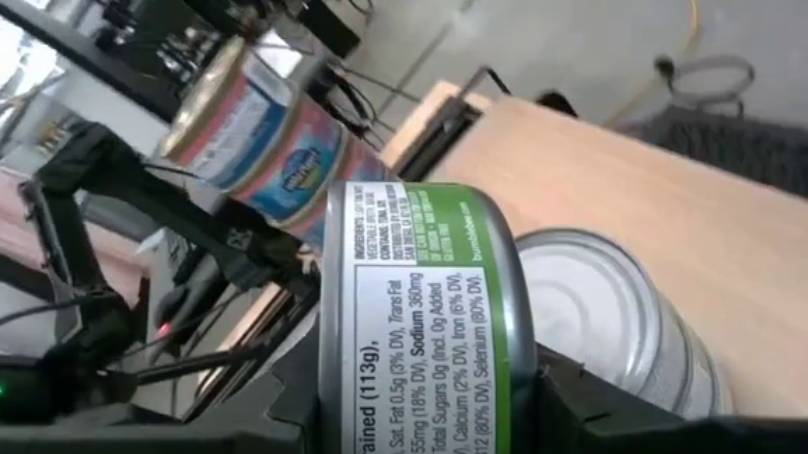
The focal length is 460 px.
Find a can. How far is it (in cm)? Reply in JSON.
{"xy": [427, 372], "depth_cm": 7.7}
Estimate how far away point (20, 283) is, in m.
3.02
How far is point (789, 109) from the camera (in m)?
1.17
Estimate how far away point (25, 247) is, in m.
3.06
